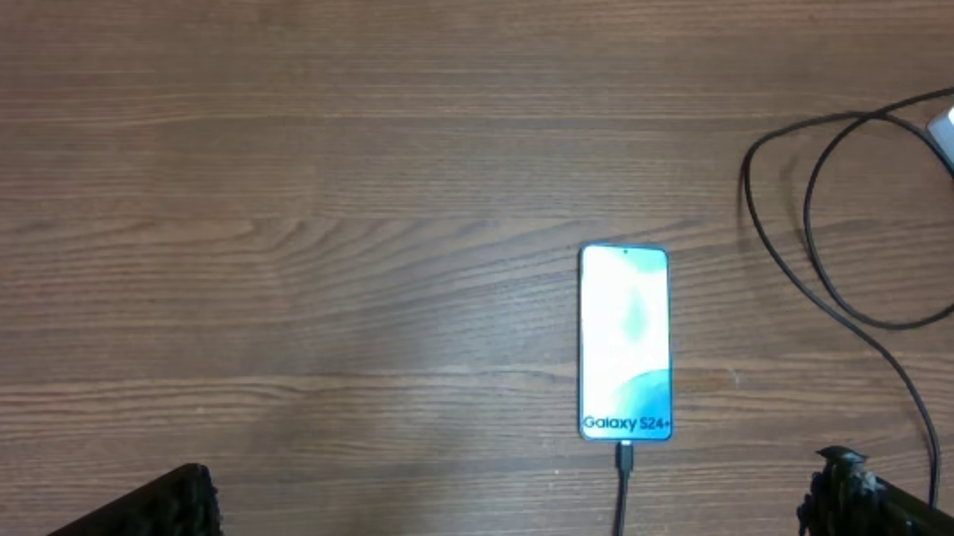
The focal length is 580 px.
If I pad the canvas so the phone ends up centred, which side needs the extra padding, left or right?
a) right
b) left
a

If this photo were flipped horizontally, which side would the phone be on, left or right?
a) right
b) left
b

